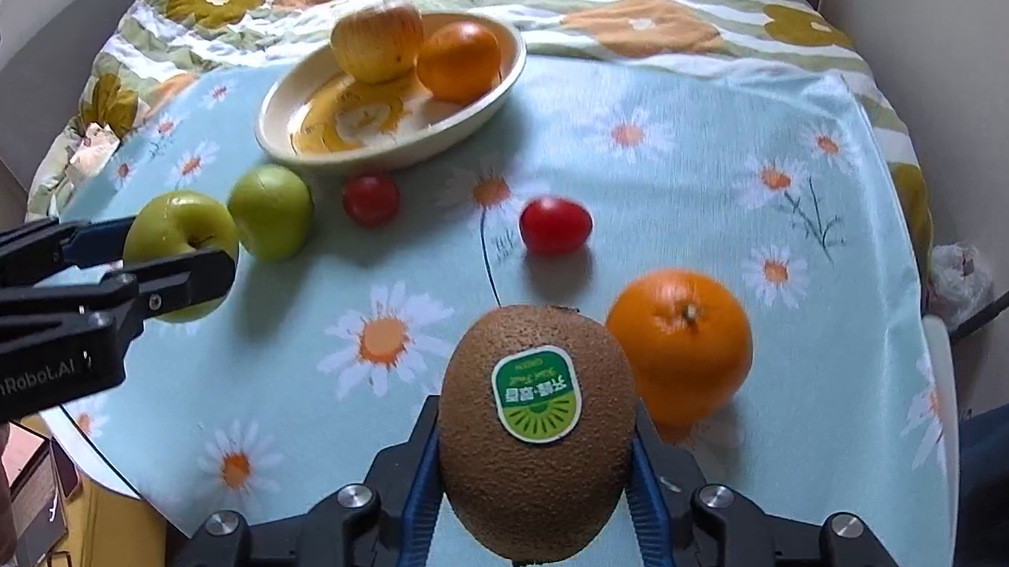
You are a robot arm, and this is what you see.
the brown kiwi aperture needed: 44 millimeters
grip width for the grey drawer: grey drawer not found
